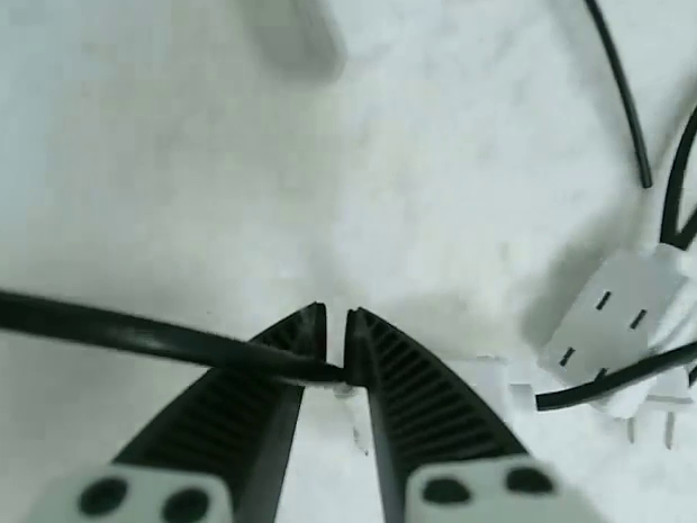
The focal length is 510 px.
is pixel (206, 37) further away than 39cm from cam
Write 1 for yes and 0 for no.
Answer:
0
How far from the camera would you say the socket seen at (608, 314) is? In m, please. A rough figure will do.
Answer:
0.18m
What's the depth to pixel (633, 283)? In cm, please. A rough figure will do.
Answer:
17cm
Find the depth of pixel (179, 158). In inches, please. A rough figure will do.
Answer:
7in
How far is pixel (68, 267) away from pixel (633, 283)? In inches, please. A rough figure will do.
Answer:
8in
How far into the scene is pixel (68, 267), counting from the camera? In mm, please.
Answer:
183mm
